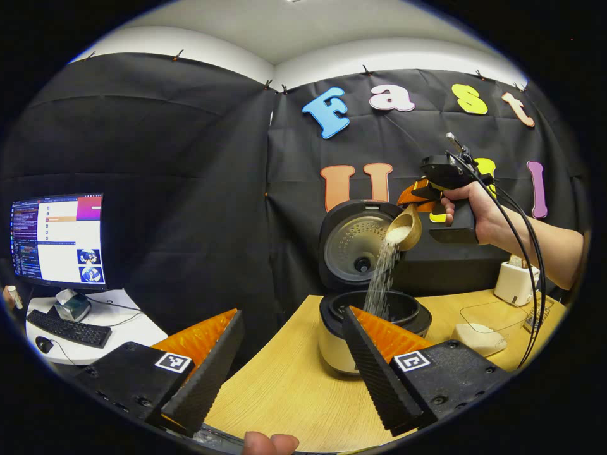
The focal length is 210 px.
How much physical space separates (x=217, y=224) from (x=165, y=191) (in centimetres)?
26.5

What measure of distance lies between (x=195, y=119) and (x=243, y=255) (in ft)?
2.371

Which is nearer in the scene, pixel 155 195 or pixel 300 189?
pixel 155 195

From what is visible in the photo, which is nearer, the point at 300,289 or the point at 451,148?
the point at 451,148

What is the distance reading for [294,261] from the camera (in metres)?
0.927

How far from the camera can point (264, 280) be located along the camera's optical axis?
0.912 metres

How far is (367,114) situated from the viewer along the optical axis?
78.9cm

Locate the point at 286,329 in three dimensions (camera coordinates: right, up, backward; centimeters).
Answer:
(-4.9, -34.1, -51.9)

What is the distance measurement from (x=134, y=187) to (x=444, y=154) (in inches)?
46.56

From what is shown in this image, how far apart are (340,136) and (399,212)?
65.3 cm

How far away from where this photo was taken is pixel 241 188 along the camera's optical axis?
2.802ft

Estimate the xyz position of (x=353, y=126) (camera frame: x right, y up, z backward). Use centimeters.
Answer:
(24.2, 54.8, -82.9)

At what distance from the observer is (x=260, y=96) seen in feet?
2.995

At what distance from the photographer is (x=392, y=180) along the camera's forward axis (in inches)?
29.54

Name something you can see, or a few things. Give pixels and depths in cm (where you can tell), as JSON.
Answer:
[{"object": "open rice cooker", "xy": [337, 340], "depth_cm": 28.7}, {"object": "wooden spoon", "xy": [404, 227]}]

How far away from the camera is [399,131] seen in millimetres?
719

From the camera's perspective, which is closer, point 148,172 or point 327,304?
point 327,304

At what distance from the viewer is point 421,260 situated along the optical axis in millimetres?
673
